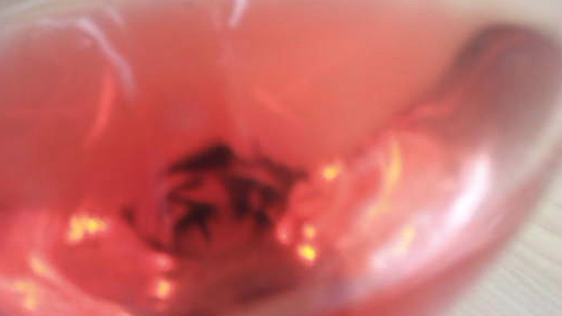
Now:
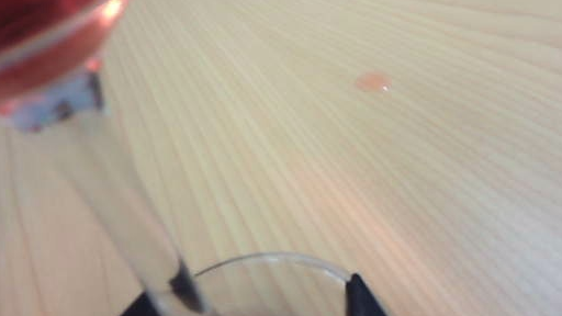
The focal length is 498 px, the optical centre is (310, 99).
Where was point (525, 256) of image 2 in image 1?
out of view
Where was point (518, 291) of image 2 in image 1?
out of view
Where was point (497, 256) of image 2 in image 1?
out of view
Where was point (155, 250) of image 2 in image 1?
out of view
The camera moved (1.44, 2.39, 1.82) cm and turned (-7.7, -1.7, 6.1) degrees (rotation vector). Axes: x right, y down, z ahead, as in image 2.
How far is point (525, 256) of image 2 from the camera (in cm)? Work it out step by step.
In image 1: out of view, so can't triangulate
Estimated depth ≈ 12.5 cm
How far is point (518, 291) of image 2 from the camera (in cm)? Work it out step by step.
In image 1: out of view, so can't triangulate
Estimated depth ≈ 11.8 cm
